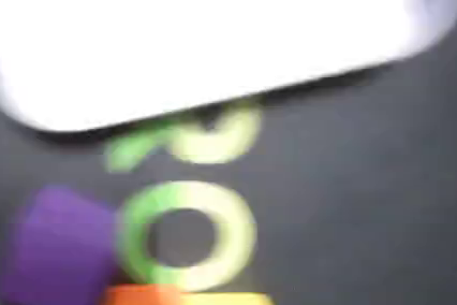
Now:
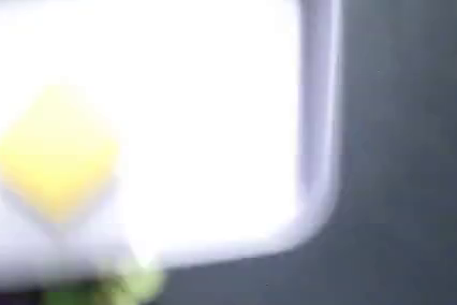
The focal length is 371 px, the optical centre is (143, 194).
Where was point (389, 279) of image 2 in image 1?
out of view
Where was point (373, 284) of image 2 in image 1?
out of view
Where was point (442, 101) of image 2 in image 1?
out of view
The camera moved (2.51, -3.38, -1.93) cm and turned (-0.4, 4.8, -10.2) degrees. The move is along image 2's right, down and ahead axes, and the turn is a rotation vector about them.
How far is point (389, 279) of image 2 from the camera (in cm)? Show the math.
In image 1: out of view, so can't triangulate
Depth ≈ 13.9 cm
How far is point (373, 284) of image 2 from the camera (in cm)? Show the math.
In image 1: out of view, so can't triangulate
Depth ≈ 13.9 cm
